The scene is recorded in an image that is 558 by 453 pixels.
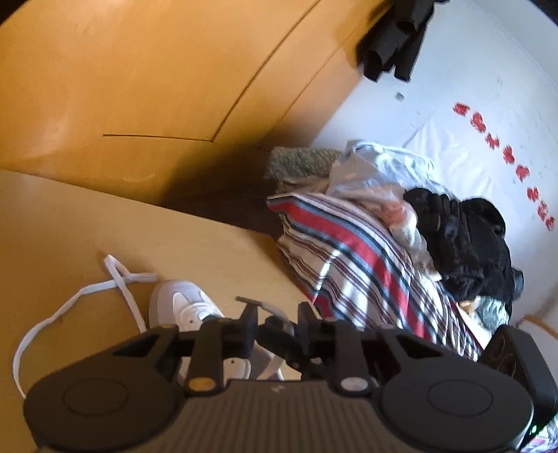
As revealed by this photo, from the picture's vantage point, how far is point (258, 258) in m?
0.587

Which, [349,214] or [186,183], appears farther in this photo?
[186,183]

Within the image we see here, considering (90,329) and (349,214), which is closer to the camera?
(90,329)

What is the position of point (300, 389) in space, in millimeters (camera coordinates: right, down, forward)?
(6, 37, 60)

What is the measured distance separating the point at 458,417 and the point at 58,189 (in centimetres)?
53.2

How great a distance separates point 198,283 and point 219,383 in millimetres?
366

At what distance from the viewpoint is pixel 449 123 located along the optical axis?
1.510 meters

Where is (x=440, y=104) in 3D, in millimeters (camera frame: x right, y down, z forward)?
(1227, -1071, 1486)

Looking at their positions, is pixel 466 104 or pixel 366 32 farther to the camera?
pixel 466 104

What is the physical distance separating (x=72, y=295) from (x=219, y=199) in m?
0.956

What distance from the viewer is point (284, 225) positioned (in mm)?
648

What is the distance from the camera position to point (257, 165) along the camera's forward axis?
129.6 cm

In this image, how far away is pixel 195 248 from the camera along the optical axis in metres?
0.472

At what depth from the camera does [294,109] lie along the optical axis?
1.133 m

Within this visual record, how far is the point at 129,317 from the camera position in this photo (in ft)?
0.920

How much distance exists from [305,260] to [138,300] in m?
0.374

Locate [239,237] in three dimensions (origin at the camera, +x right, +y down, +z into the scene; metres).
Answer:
(-0.091, -0.018, 0.600)

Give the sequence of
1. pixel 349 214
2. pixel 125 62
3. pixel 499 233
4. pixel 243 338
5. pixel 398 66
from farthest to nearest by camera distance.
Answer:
pixel 398 66
pixel 499 233
pixel 349 214
pixel 125 62
pixel 243 338

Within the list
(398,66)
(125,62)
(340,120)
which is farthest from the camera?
(340,120)

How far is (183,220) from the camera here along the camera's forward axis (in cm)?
51.1

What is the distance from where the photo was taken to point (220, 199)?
115.7 centimetres

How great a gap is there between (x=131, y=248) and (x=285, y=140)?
3.860 feet

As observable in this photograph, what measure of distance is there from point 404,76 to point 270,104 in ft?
3.796
